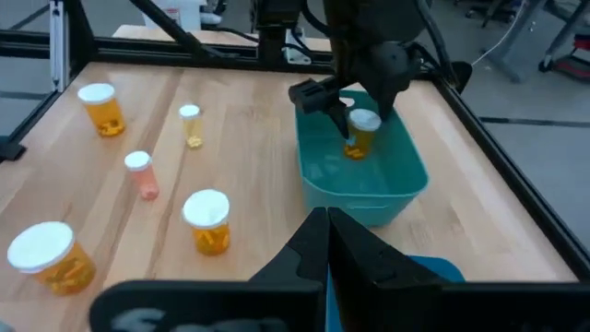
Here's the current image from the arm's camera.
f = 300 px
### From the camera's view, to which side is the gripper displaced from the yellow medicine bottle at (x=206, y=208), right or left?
Right.

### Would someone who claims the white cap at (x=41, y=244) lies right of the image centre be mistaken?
Yes.

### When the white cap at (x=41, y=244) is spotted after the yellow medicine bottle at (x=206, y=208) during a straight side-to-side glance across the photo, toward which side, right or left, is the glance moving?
Left.

